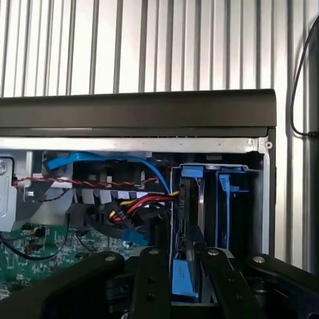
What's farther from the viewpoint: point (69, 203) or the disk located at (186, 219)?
point (69, 203)
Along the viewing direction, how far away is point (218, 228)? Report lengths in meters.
about 0.237 meters
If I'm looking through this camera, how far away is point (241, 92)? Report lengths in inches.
about 7.6 inches
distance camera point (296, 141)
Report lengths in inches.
about 13.4 inches
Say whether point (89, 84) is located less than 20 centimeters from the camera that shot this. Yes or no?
no
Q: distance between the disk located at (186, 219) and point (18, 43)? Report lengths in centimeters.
about 42.3 centimeters
